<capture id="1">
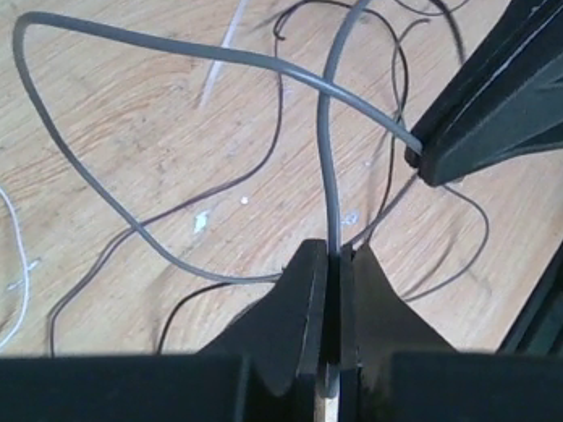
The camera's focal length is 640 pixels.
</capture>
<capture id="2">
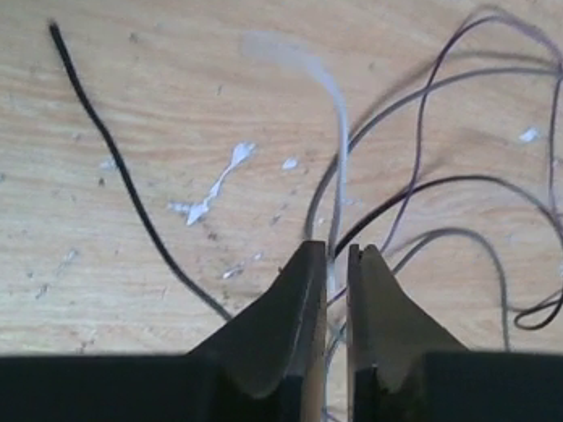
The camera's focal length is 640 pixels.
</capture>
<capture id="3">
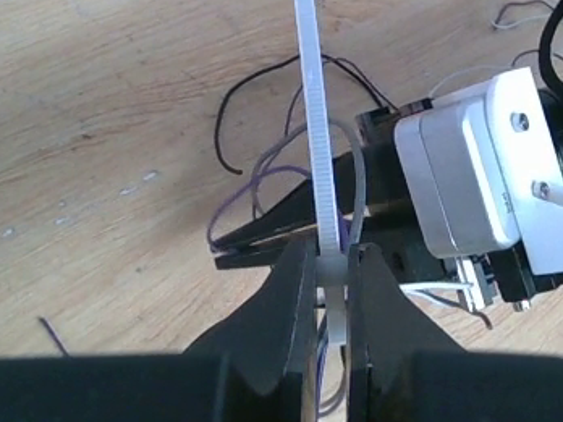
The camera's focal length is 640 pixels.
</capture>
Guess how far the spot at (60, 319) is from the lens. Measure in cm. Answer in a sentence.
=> The spot at (60, 319) appears at a camera distance of 33.5 centimetres.
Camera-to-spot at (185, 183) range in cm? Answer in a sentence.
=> From where the picture was taken, the spot at (185, 183) is about 37.6 centimetres away.
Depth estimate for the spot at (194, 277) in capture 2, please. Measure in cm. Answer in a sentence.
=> The z-distance from the camera to the spot at (194, 277) in capture 2 is 25.8 centimetres.
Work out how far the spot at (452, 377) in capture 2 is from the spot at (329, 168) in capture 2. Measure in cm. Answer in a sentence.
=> Measured in 3D, the distance from the spot at (452, 377) in capture 2 to the spot at (329, 168) in capture 2 is 24.5 centimetres.
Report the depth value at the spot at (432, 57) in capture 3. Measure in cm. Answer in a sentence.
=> In camera coordinates, the spot at (432, 57) in capture 3 has a depth of 45.9 centimetres.
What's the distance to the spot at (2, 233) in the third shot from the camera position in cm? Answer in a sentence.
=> From where the picture was taken, the spot at (2, 233) in the third shot is about 33.9 centimetres away.
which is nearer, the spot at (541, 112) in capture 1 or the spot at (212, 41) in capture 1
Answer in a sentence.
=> For the spot at (541, 112) in capture 1 versus the spot at (212, 41) in capture 1, closer to the camera is the spot at (541, 112) in capture 1.
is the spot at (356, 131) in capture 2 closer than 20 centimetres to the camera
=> No.
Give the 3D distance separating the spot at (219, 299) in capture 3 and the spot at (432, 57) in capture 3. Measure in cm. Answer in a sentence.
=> A straight line from the spot at (219, 299) in capture 3 to the spot at (432, 57) in capture 3 would be 24.0 centimetres long.
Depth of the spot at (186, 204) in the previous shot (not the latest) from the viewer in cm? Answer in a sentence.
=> From the lens, the spot at (186, 204) in the previous shot (not the latest) is about 24.5 centimetres away.
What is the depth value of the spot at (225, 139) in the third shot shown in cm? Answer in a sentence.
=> The distance from the camera to the spot at (225, 139) in the third shot shown comes out to 39.2 centimetres.
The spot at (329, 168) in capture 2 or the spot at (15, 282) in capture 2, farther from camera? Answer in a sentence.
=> Of the two, the spot at (329, 168) in capture 2 and the spot at (15, 282) in capture 2, the farther is the spot at (329, 168) in capture 2.
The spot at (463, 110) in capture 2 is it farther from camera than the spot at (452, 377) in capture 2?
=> Yes.
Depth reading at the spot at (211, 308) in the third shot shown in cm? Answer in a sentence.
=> The spot at (211, 308) in the third shot shown has a depth from the camera of 35.9 centimetres.
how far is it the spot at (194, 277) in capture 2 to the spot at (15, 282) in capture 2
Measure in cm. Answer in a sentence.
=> Going straight from the spot at (194, 277) in capture 2 to the spot at (15, 282) in capture 2 covers 6.6 centimetres.
